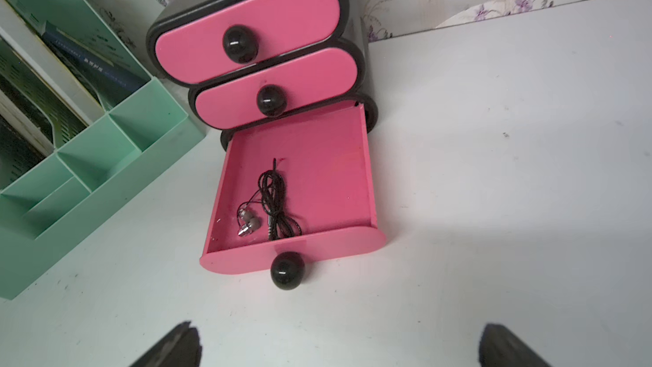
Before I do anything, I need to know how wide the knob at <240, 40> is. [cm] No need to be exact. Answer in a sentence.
The estimated width of the knob at <240, 40> is 3 cm.

